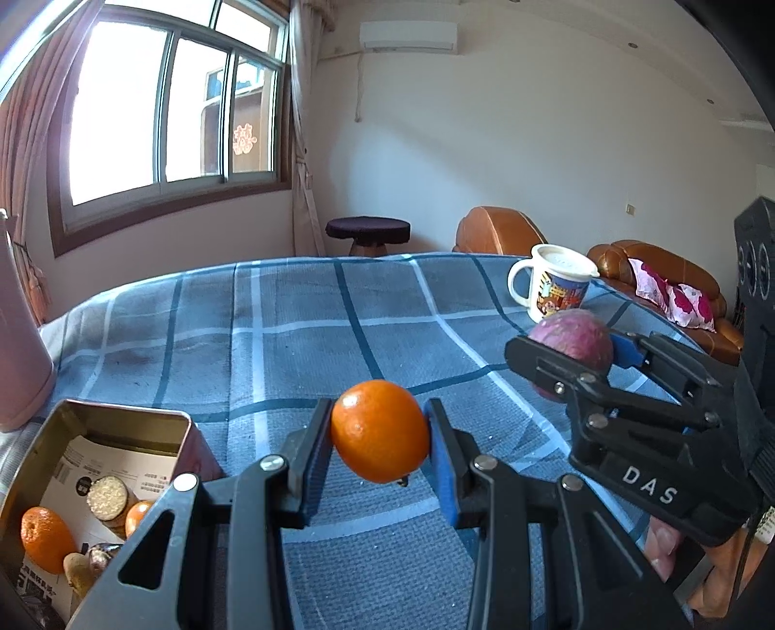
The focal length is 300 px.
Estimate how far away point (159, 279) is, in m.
0.30
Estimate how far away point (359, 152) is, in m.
2.12
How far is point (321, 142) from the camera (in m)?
2.11
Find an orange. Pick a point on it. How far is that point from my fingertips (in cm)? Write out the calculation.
Where the fingertips would meet: at (378, 408), depth ≈ 13.1 cm
Orange: at (380, 436), depth ≈ 9.4 cm
Forward = object depth − fingertip depth = 9.4 − 13.1 = -3.7 cm
Right of the fingertips ≈ 0.1 cm
Down from the fingertips ≈ 0.0 cm
Distance = √(forward² + right² + down²) = √((-3.7)² + 0.1² + 0.0²) = 3.7 cm
